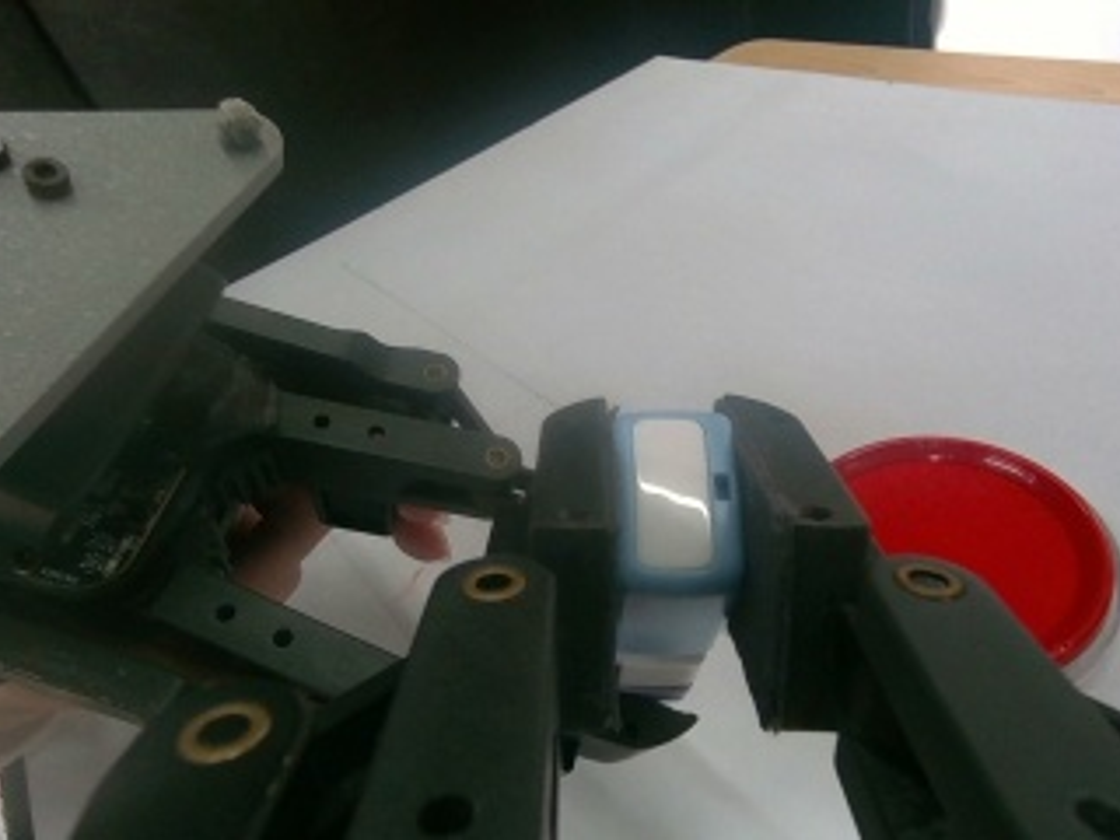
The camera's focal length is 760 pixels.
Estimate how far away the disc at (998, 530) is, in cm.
17.9
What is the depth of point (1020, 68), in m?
0.449
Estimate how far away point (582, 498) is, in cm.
8.0
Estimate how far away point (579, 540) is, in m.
0.075
